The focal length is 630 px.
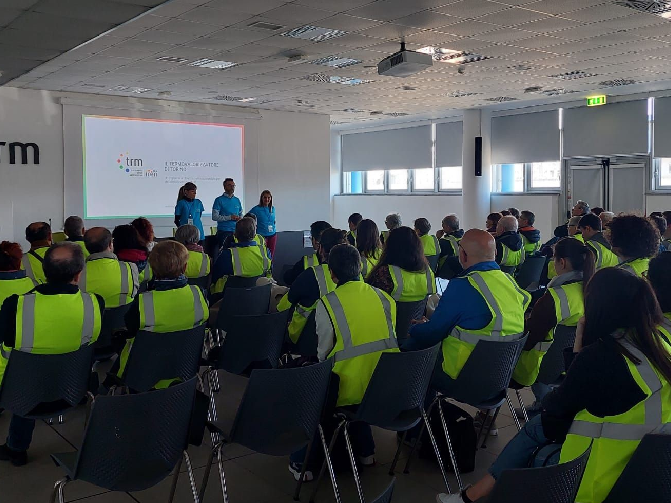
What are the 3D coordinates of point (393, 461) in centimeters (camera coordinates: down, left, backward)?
(116, -32, -347)

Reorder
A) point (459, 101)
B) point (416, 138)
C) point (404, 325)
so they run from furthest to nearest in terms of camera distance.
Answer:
point (416, 138) → point (459, 101) → point (404, 325)

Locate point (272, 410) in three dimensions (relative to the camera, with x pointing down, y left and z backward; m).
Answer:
(0.68, 0.27, -2.69)

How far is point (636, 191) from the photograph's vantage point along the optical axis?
1184cm

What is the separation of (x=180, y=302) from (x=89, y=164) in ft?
28.7

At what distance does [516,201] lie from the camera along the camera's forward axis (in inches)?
542

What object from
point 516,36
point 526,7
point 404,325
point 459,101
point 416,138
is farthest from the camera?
point 416,138

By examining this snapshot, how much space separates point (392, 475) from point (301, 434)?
0.82 m

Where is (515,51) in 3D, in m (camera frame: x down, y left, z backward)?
(-2.56, -2.30, -7.97)

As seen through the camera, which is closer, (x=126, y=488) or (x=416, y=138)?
(x=126, y=488)

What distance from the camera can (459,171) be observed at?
15.4 metres

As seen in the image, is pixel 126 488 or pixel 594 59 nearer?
pixel 126 488

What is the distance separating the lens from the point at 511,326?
3335 millimetres

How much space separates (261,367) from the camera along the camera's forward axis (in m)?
3.86

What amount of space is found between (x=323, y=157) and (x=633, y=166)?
6.59 meters

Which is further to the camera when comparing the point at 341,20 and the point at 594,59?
the point at 594,59

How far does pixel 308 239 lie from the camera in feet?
42.1

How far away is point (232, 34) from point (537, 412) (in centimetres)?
535

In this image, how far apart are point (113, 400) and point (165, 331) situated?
4.34 ft

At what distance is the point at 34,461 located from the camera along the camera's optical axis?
3.53m

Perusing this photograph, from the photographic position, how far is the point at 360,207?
17806 millimetres

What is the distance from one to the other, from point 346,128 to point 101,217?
8.24m

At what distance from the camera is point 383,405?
117 inches
